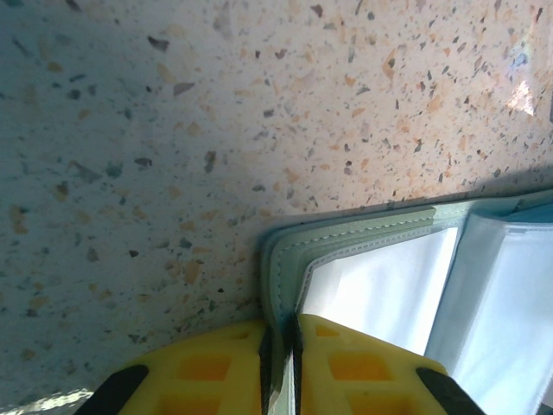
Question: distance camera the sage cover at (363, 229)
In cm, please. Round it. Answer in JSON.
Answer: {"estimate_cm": 9}

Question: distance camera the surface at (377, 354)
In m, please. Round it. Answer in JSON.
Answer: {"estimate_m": 0.07}

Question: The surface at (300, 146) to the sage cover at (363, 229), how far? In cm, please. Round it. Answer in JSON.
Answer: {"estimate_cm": 3}

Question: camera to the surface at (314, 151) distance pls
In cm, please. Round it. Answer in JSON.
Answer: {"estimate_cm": 8}

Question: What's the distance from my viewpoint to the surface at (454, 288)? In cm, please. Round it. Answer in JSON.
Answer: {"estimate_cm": 12}

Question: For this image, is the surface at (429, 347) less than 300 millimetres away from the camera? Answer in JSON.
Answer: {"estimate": true}

